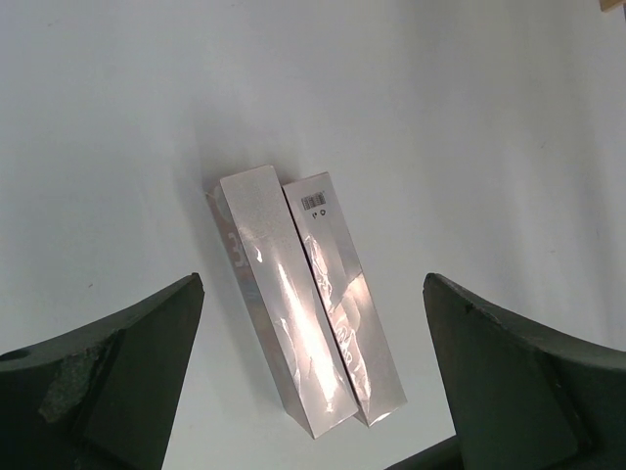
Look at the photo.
Q1. In this picture, how far from the camera is the silver carton at 311,198?
A1. 0.286 metres

Q2. Please, the length of the silver carton at 311,198?
A2. 0.195 metres

